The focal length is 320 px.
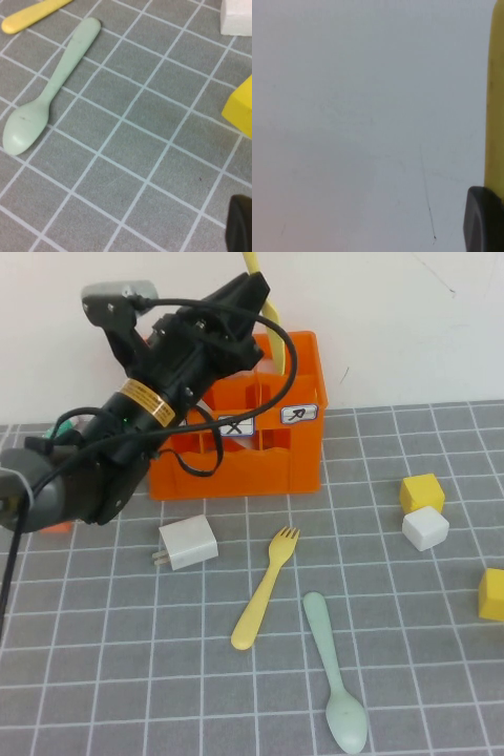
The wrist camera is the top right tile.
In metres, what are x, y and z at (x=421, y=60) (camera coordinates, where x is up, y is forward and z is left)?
(0.051, 0.249, -0.034)

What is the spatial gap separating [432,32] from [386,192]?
0.14m

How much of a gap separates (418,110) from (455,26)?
70 mm

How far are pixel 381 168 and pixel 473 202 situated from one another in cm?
16.2

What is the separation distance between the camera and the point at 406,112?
0.828 ft

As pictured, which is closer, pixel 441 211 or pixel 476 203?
pixel 476 203

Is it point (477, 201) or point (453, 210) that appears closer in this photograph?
point (477, 201)

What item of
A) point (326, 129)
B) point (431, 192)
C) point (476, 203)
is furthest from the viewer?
point (431, 192)

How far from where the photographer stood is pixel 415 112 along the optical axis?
0.26 meters

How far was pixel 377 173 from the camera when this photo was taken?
0.26m

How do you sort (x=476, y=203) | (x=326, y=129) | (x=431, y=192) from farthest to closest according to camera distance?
(x=431, y=192)
(x=326, y=129)
(x=476, y=203)

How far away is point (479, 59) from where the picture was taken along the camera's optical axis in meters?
0.26

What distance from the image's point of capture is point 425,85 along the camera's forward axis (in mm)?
252

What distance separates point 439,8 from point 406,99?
7.2 centimetres

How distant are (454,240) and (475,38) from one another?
0.612 feet

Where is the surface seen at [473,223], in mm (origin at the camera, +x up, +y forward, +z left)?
(-30, 99, -30)

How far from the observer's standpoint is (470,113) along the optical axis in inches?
10.68

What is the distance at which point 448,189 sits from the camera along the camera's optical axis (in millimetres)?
286

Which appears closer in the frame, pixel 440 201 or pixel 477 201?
pixel 477 201

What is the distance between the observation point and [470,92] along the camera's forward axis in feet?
0.87

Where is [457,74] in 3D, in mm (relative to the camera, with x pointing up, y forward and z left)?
(42, 258, -64)

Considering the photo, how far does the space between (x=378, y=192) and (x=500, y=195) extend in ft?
0.49

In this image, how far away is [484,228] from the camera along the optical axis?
0.08 meters
